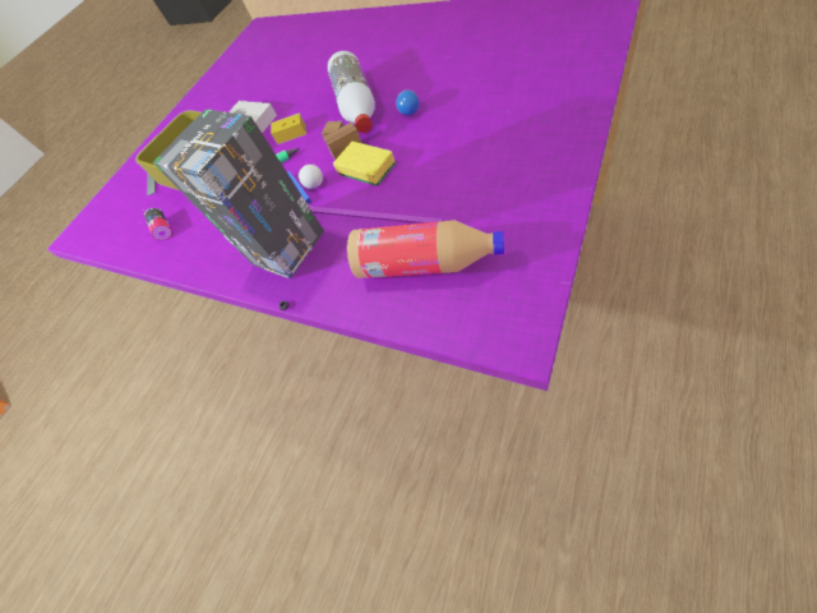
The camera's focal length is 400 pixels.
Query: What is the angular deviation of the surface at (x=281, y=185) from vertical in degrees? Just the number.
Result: 0
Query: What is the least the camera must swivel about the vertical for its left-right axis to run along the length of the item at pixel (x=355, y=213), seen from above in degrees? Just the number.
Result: 19
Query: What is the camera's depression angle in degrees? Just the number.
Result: 57
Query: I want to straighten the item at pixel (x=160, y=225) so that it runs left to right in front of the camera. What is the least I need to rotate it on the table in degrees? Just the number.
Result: 55
